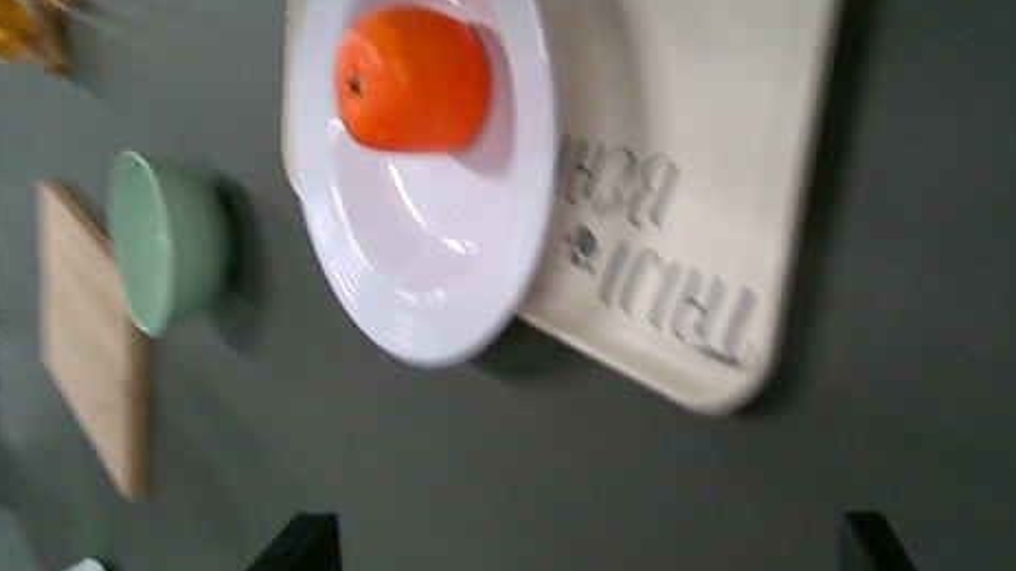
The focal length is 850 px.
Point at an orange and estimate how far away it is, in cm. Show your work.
Location: (411, 64)
Endpoints: (336, 79), (488, 79)
Size in pixels = 488 - 336 = 152 px
Physical size ~ 6.8 cm
Distance from the camera = focal length * physical size / size in pixels = 850 * 6.8 / 152 = 38.0 cm
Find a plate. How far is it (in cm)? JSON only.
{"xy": [426, 240], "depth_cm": 45.2}
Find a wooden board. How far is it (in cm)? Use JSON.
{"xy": [93, 348], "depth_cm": 92.0}
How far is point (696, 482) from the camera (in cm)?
33.6
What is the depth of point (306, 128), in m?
0.493
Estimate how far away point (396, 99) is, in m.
0.368
